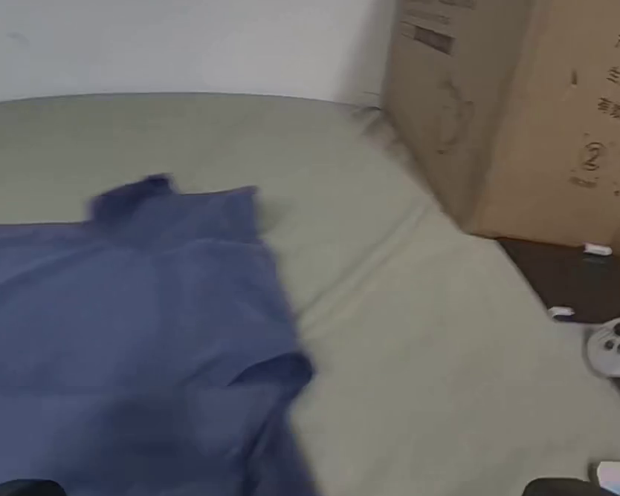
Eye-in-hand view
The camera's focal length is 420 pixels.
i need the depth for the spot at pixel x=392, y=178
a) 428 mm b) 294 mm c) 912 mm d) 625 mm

d)

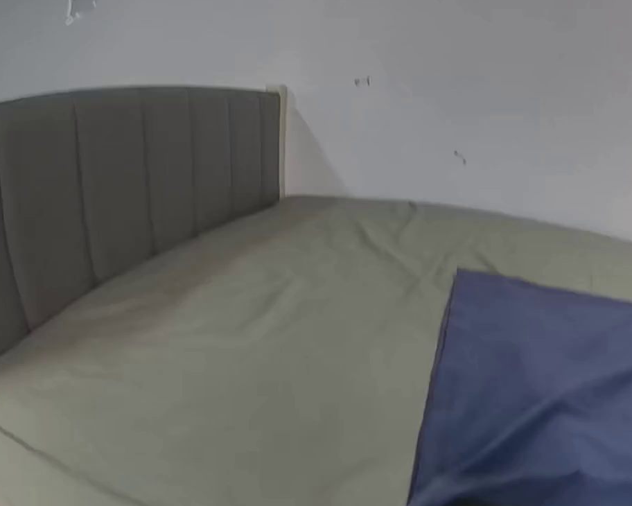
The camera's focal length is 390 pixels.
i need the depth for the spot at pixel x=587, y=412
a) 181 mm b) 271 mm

b)

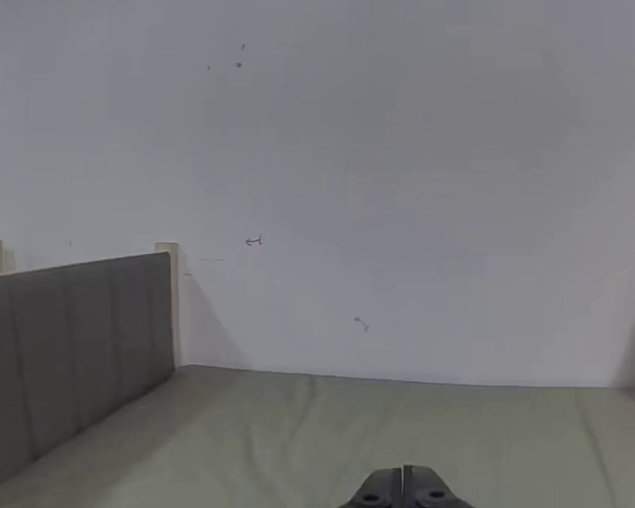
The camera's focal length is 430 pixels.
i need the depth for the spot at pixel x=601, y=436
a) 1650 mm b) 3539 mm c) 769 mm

c)

